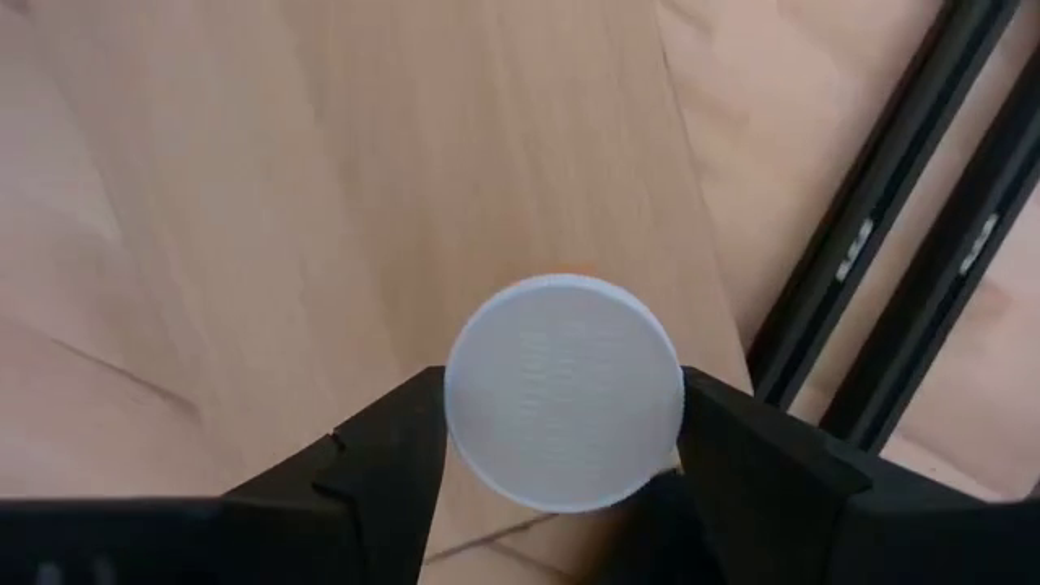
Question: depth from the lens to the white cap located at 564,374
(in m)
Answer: Roughly 0.094 m from the viewpoint.

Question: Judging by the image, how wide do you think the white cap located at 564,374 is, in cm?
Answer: Close to 4.2 cm.

